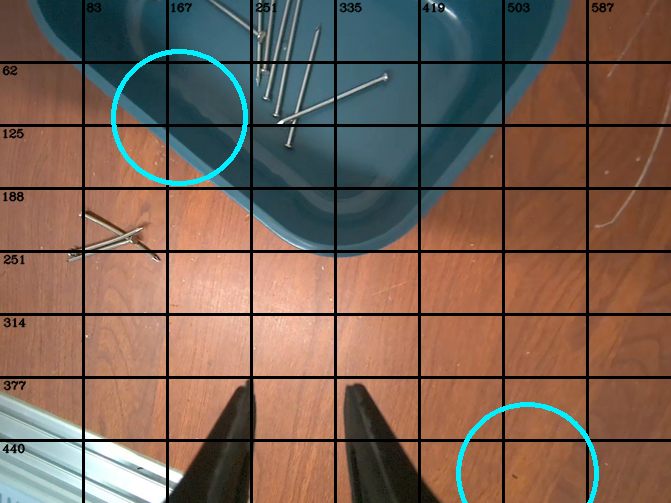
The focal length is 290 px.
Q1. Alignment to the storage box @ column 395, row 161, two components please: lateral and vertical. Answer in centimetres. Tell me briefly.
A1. I'd say 6.6 cm to the right and 3.7 cm up.

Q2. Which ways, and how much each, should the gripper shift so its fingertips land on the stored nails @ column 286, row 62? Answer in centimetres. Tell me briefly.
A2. Move 1.7 cm to the left, 10.1 cm up and 19.2 cm forward.

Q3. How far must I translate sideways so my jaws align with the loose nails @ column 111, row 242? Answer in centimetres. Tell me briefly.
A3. Something like 16.6 cm to the left.

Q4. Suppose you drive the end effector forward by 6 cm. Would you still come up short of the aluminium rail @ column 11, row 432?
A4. Yes.

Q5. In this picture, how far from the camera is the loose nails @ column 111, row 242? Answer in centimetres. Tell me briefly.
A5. 24.7 cm, roughly.

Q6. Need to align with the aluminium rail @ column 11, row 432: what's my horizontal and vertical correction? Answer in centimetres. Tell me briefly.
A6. Jog 27.5 cm to the left and 18.3 cm down.

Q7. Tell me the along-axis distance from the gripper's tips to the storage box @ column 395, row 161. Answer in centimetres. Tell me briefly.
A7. I'd say 16.4 cm.

